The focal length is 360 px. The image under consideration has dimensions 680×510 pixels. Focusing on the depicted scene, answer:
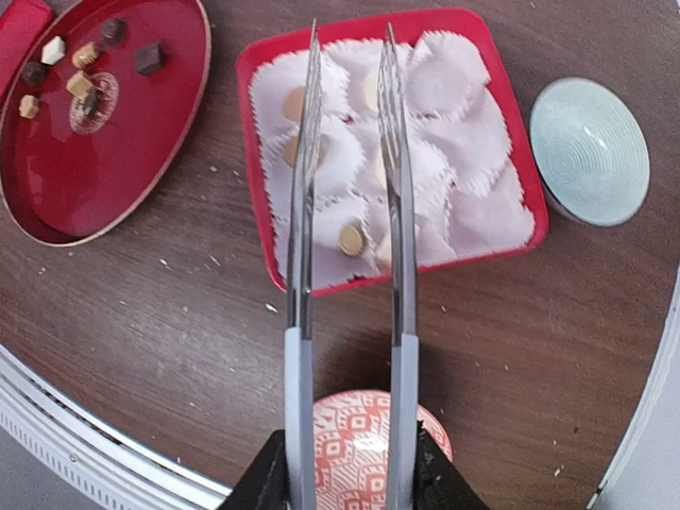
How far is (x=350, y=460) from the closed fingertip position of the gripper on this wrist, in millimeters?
201

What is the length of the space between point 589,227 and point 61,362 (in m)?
0.536

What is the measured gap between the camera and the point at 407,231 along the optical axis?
87 mm

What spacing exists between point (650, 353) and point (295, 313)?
36.8 cm

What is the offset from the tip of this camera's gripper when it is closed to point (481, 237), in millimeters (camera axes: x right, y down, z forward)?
(93, -65, 147)

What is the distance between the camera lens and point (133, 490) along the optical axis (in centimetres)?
28.2

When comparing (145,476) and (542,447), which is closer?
(542,447)

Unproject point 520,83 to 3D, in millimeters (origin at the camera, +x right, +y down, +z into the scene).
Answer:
(154, -149, 269)

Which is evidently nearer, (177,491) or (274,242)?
(274,242)

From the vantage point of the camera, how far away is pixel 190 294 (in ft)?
0.925

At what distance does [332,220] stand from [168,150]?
16.1 centimetres

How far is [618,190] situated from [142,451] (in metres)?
0.488

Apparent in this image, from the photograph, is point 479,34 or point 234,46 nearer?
point 479,34

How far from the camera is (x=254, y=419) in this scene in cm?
27.7

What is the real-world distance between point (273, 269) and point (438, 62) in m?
0.199

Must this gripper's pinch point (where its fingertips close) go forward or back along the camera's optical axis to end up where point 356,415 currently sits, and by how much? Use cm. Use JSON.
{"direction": "forward", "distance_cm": 16.7}

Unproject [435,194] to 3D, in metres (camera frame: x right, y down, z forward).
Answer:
(0.063, -0.040, 0.247)

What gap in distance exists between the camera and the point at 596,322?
261 mm

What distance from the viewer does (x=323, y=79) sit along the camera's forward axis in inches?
9.90

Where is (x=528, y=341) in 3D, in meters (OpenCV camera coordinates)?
(0.151, 0.073, 0.265)

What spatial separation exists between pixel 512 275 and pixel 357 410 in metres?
0.161

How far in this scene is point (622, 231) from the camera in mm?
261

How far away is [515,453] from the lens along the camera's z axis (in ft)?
0.864

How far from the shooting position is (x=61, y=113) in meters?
0.292

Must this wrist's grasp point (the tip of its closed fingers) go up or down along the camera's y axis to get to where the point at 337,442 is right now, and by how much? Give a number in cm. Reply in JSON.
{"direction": "down", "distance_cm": 9.7}
